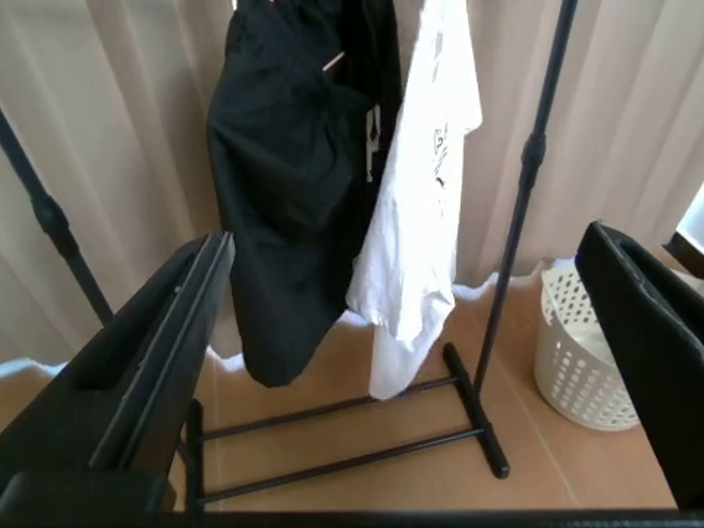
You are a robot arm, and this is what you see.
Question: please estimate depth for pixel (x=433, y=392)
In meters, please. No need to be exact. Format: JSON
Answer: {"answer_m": 1.4}

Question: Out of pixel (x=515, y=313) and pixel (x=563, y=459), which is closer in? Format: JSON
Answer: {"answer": "pixel (x=563, y=459)"}

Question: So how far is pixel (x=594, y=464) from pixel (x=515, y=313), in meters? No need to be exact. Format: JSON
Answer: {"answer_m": 0.5}

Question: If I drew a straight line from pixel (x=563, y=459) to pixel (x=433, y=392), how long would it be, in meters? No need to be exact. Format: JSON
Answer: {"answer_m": 0.4}

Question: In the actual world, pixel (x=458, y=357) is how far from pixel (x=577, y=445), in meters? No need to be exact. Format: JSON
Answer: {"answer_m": 0.4}

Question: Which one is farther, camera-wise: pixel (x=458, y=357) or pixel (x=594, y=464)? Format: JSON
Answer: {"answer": "pixel (x=458, y=357)"}

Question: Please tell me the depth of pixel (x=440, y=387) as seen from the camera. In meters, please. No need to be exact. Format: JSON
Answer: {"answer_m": 1.4}

